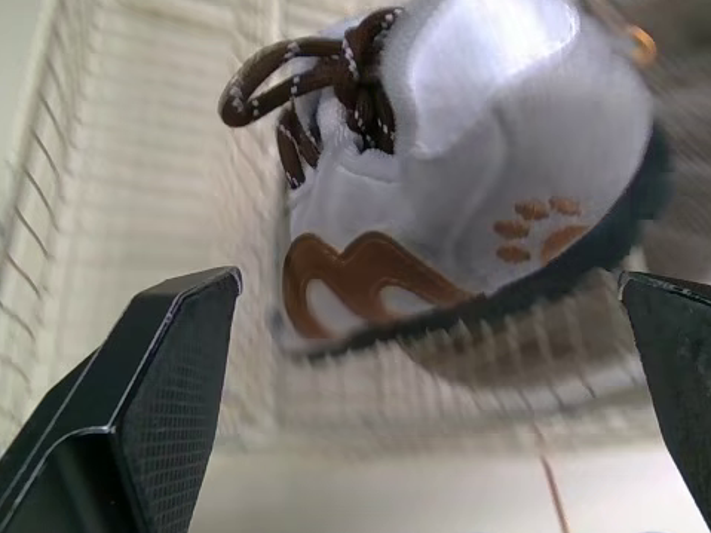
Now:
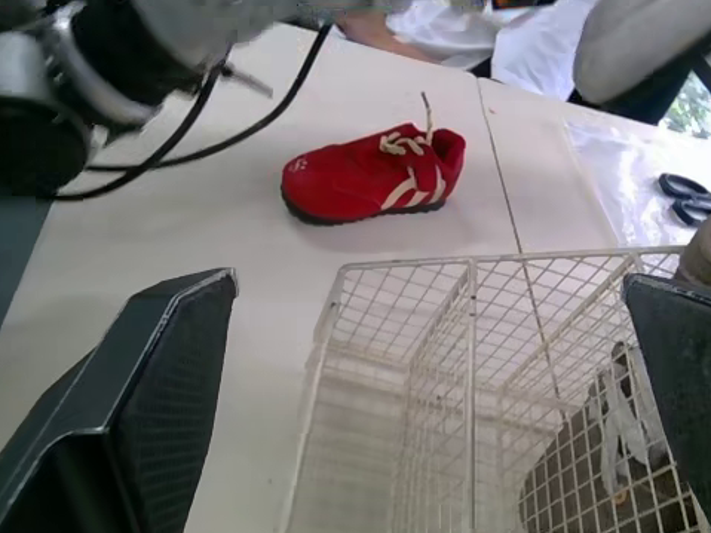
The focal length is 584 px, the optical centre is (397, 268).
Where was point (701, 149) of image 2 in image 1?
out of view
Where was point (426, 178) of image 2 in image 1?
out of view
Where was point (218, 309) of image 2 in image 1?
on the gripper
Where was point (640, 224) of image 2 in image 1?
out of view
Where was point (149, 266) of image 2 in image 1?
out of view
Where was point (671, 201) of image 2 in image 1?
out of view
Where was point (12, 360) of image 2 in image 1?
out of view
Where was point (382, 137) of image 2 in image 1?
out of view
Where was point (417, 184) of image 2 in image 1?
out of view
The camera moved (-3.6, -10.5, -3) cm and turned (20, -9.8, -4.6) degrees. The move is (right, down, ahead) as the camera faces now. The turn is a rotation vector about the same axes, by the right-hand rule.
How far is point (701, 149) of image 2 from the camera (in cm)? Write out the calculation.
In image 1: out of view, so can't triangulate
Depth by eye ≈ 72.7 cm
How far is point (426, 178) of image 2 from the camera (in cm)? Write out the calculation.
In image 1: out of view, so can't triangulate
Depth by eye ≈ 45.3 cm
